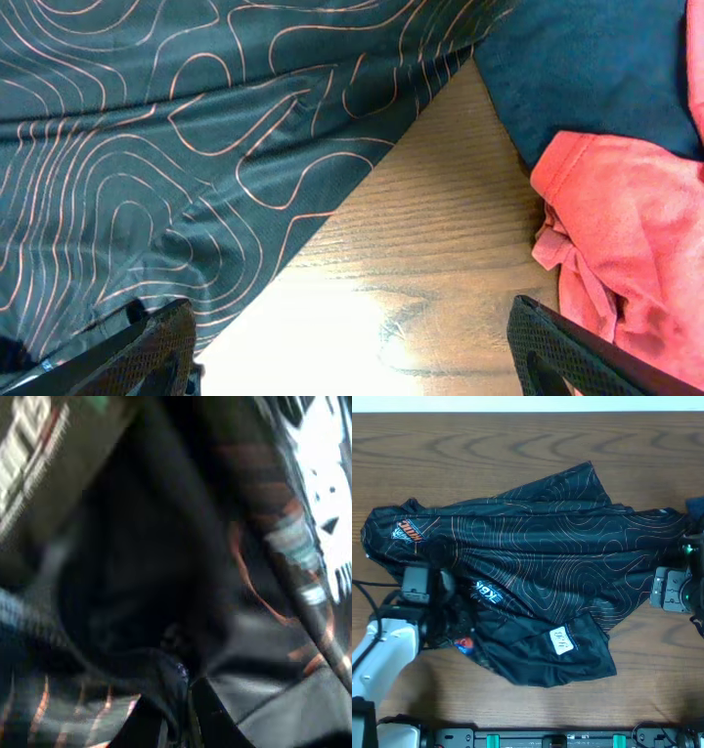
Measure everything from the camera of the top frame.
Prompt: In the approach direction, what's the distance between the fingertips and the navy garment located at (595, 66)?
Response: about 17.2 centimeters

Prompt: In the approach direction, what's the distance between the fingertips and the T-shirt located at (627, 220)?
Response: about 10.2 centimeters

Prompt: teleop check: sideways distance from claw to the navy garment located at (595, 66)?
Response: 15.8 centimeters right

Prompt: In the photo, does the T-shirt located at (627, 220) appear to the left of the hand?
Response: no

